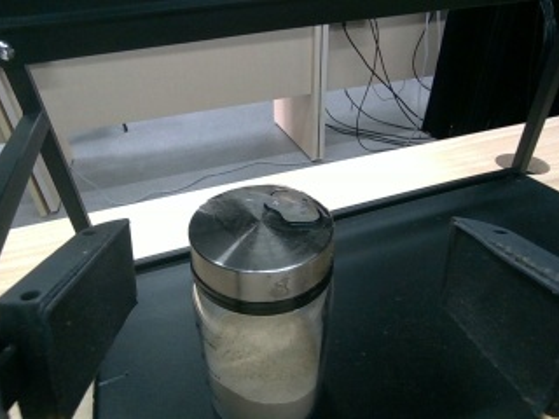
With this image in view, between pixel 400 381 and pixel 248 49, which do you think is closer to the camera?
pixel 400 381

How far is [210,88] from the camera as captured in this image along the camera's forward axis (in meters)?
1.47

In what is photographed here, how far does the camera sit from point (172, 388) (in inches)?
7.84

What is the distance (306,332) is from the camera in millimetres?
144

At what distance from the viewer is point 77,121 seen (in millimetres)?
1370

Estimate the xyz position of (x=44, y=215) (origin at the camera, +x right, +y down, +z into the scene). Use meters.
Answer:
(-0.979, 0.025, 1.518)

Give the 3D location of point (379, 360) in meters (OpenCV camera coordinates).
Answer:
(0.056, 0.084, 0.214)

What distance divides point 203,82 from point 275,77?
29.2 centimetres

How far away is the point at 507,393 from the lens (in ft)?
0.65

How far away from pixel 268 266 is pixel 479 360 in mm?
159

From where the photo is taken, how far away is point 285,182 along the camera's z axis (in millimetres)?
402

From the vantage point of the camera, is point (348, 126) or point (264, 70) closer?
point (264, 70)

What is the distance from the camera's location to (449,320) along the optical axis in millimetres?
236

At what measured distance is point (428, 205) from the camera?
335 millimetres

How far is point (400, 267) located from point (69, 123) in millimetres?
1442

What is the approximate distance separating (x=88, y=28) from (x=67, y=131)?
1.40 metres
